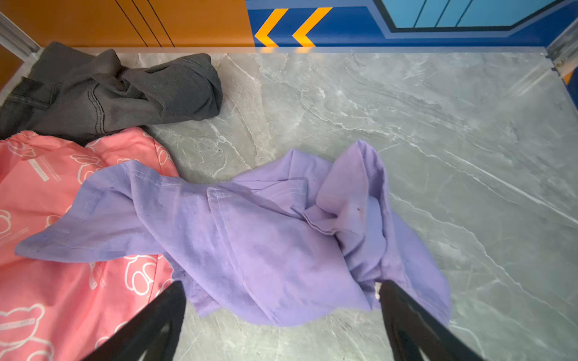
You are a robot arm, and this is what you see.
A crop window starts centred on the image; to bring it closer to the dark charcoal-grey garment at (81, 98), should it slide left or right?

left

Seen through the back of a slide of this image, which side holds the dark charcoal-grey garment at (81, 98), left or right?

right

